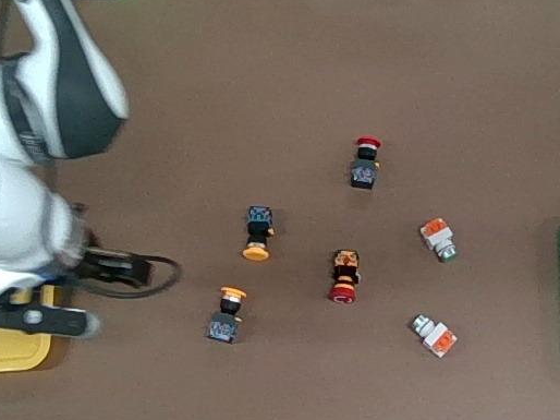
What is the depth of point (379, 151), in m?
1.14
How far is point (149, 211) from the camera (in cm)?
112.5
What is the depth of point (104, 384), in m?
1.04
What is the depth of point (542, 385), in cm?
103.8
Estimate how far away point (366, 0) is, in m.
1.24
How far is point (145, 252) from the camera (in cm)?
110.3
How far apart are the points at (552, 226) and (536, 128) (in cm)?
17.1
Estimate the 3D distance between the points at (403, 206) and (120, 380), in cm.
50.1
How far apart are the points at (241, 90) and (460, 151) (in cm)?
38.0
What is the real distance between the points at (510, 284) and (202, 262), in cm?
47.5
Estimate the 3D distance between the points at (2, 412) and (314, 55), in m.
0.74
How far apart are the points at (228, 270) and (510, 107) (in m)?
0.53
